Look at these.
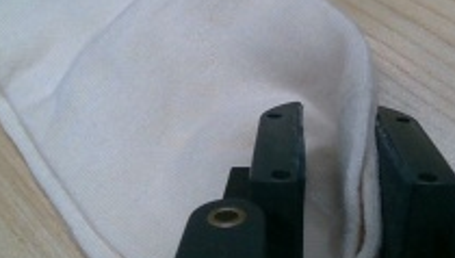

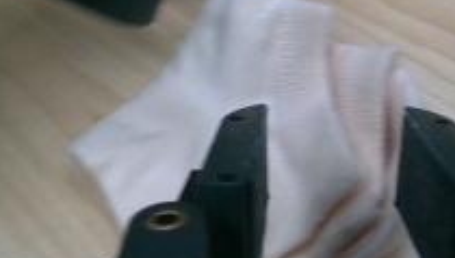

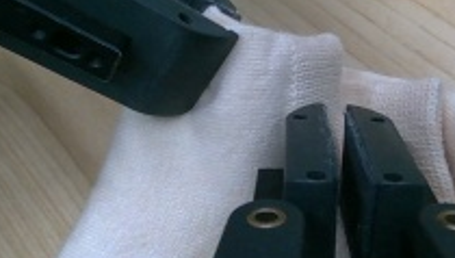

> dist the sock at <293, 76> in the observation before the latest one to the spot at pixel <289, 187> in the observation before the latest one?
0.038 m
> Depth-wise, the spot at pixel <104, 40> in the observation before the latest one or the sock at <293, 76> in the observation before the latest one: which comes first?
the sock at <293, 76> in the observation before the latest one
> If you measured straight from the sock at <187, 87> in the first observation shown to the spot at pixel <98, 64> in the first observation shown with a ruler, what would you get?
0.028 m
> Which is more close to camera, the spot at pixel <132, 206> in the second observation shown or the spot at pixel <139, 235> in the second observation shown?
the spot at pixel <139, 235> in the second observation shown
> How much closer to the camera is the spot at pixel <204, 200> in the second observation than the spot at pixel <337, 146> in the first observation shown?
0.026 m
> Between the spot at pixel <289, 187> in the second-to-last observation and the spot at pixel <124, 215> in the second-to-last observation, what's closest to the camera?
the spot at pixel <289, 187> in the second-to-last observation
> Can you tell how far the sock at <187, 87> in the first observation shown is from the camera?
0.114 m
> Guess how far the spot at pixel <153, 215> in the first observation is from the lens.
0.103 m
